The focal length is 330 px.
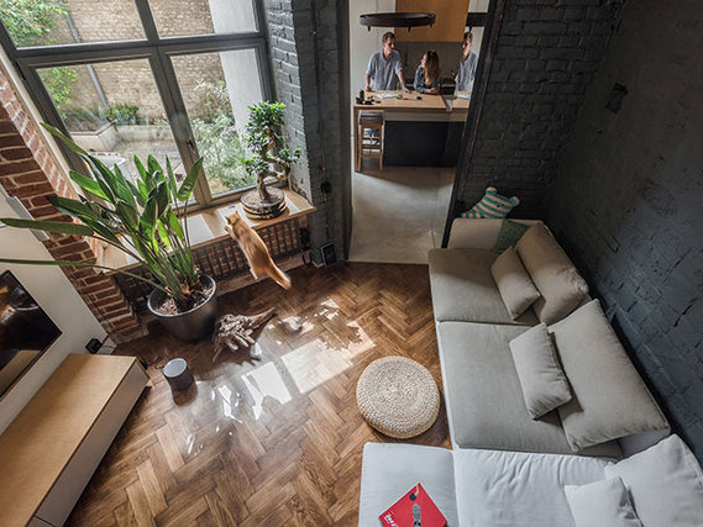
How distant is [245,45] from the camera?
2.72 metres

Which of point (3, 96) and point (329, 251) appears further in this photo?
point (329, 251)

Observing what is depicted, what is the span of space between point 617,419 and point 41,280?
133 inches

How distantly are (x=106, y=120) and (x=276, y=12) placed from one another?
60.7 inches

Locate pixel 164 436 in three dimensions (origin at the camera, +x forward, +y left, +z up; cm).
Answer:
(217, 125, -116)

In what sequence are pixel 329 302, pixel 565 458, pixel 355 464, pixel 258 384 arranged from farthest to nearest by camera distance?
pixel 329 302
pixel 258 384
pixel 355 464
pixel 565 458

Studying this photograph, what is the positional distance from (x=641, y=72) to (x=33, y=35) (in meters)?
3.82

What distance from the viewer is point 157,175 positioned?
2133 millimetres

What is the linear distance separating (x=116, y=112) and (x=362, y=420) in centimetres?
297

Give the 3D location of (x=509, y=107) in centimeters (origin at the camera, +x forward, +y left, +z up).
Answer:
(265, -122, 121)

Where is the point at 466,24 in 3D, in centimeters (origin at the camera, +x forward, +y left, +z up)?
(505, -170, 358)

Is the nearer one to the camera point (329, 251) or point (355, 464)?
point (355, 464)

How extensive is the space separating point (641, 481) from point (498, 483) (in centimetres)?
56

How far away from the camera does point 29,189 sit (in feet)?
6.56

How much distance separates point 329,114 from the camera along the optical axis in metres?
2.70

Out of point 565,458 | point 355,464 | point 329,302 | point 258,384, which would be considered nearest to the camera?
point 565,458

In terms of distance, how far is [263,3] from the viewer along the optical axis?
8.53 feet

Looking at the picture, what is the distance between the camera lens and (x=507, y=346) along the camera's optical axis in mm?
2224

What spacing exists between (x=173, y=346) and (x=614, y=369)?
3005mm

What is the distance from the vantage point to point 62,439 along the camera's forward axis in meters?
1.82

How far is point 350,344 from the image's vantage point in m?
2.74

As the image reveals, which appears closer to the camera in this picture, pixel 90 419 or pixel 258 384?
pixel 90 419

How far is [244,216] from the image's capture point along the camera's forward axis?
9.96 ft
